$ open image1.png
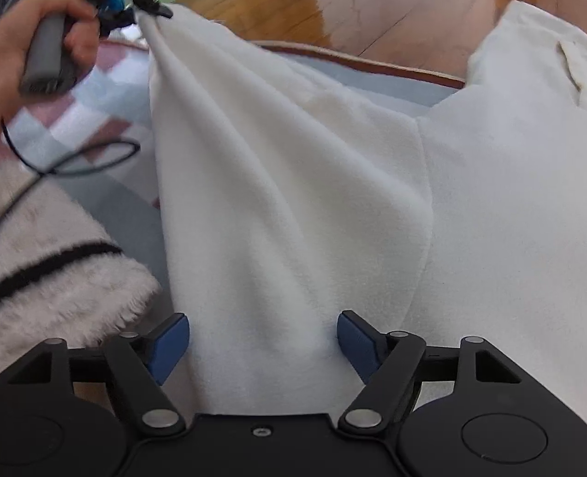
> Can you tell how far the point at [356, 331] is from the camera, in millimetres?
116 millimeters
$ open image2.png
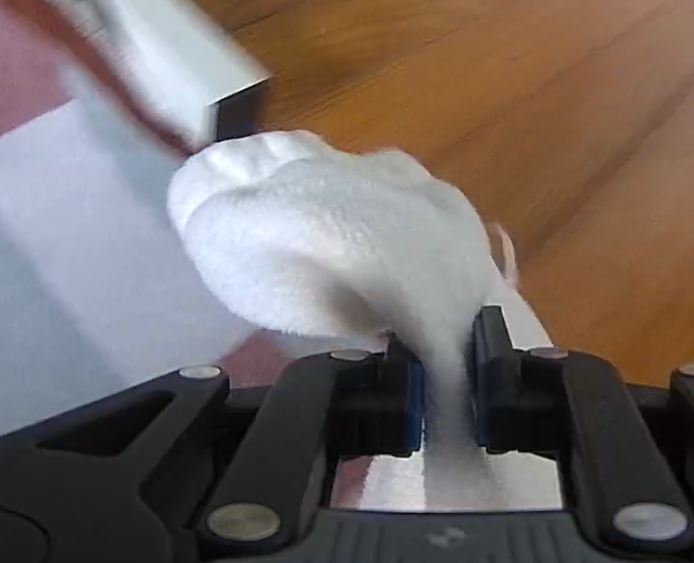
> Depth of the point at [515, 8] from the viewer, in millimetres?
504 millimeters
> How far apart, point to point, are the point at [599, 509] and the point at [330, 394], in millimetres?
43 millimeters
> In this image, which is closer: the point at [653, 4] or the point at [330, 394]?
The point at [330, 394]
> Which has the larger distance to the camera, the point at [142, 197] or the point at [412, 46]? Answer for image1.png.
The point at [412, 46]
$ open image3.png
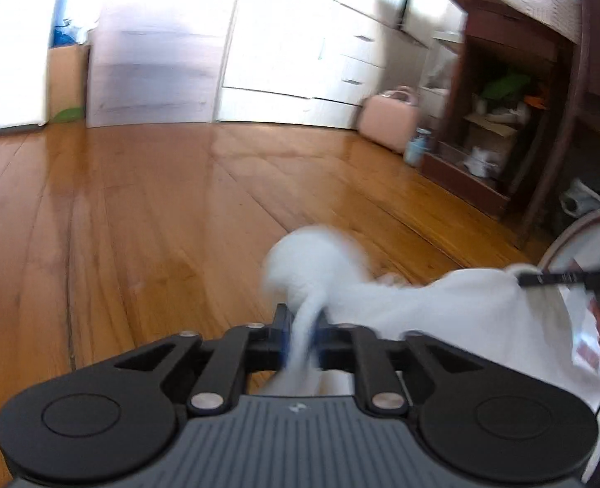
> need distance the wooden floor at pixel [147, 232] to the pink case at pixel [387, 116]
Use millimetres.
1064 millimeters
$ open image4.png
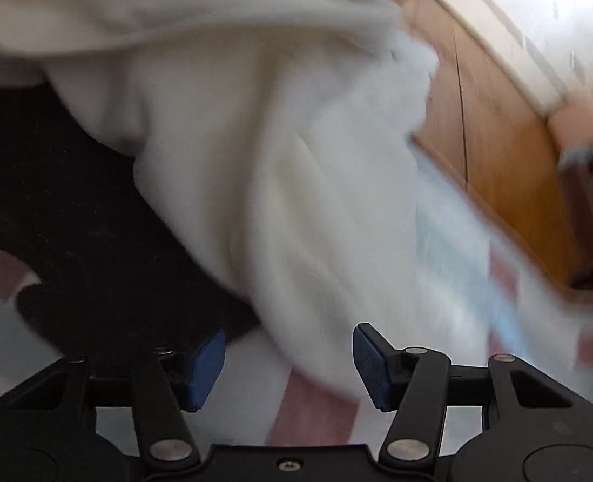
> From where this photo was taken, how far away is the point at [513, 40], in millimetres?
1076 millimeters
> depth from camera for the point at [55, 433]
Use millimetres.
54 millimeters
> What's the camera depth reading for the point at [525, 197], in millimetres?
628 millimeters
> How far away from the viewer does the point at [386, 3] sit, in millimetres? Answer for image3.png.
936 millimeters
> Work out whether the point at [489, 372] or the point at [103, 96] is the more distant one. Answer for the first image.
The point at [103, 96]
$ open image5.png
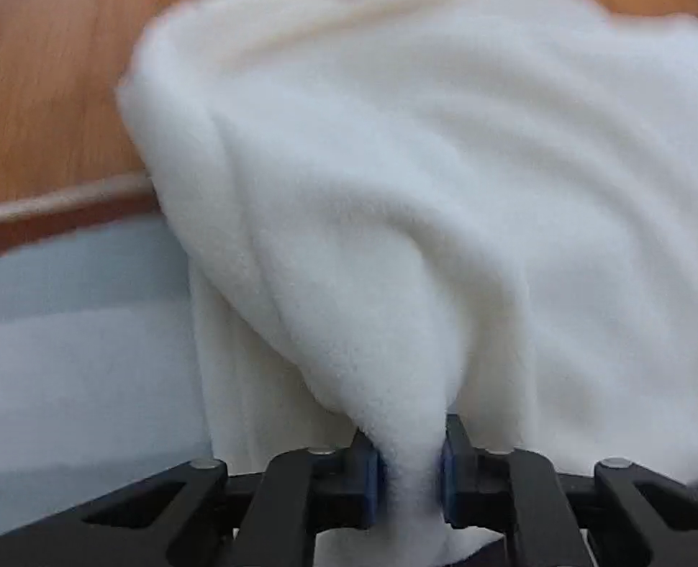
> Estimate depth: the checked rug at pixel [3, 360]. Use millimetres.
180 millimeters
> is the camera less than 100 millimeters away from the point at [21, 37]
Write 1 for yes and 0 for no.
0
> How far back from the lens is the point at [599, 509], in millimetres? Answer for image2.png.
66 millimeters
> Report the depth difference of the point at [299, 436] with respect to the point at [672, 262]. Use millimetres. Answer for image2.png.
-299 millimeters
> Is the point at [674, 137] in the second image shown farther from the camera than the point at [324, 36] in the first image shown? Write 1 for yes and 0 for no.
1
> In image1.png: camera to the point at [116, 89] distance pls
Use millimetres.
401 millimeters
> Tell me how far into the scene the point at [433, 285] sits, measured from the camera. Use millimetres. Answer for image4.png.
339 millimeters
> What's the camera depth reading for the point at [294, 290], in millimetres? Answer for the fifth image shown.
138 millimeters
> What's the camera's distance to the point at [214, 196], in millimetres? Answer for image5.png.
153 millimeters
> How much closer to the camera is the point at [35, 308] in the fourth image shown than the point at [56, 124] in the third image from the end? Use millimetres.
553 millimeters
